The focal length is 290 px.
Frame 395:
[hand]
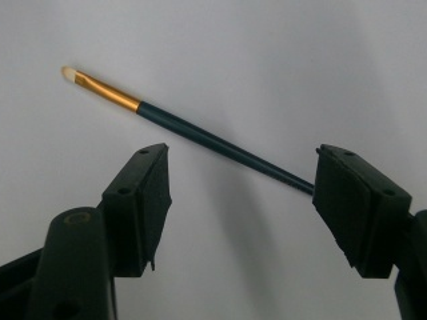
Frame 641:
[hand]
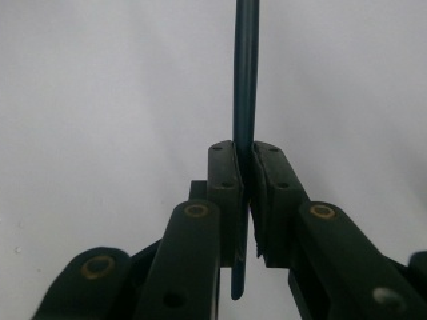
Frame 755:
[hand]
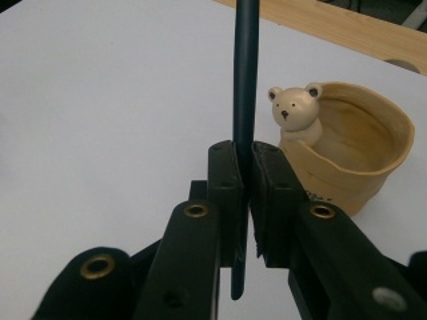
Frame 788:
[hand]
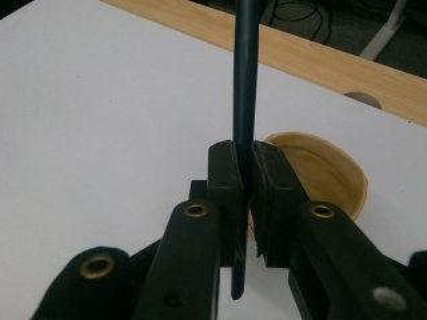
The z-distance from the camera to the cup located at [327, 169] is 21.1 cm.
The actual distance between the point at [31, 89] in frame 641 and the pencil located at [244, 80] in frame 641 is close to 15.9 cm.
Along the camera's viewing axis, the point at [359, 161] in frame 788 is 27.4 cm out.
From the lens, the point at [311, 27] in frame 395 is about 15.1 cm away.
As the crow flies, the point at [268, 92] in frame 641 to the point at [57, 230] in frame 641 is 14.9 cm.
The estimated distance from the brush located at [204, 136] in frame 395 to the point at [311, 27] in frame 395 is 8.1 cm.
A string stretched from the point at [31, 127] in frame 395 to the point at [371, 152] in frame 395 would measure 18.0 cm.
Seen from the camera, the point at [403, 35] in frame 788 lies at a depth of 151.9 cm.
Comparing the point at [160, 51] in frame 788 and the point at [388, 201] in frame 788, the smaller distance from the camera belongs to the point at [388, 201] in frame 788.
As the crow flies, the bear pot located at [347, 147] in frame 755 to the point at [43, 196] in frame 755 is 28.0 cm.
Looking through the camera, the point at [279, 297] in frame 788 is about 21.7 cm away.
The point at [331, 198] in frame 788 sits 22.3 cm from the camera.
